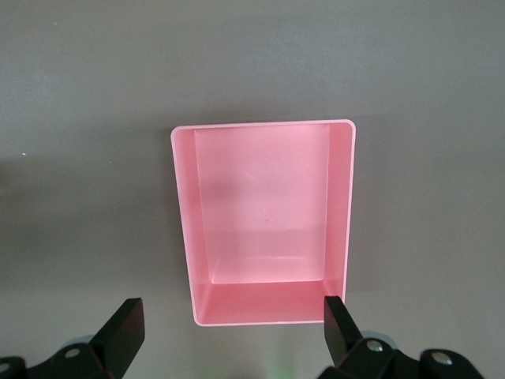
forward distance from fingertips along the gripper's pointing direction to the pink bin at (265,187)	36.5 cm
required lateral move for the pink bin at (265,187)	right
